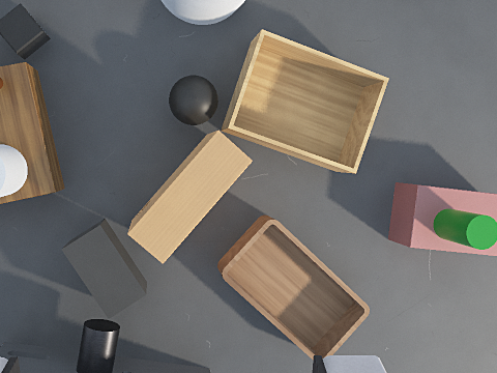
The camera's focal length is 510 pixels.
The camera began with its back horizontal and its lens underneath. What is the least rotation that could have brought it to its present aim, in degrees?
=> 11
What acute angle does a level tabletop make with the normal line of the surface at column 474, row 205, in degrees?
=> 90
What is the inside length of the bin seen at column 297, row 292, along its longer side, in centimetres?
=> 11.9
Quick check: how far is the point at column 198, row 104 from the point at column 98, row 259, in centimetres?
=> 15.2
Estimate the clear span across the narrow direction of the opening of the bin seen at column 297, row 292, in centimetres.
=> 6.1
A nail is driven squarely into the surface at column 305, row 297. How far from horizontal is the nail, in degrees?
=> 90
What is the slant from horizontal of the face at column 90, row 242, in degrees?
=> 0
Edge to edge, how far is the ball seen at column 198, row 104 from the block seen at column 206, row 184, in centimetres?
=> 1.0
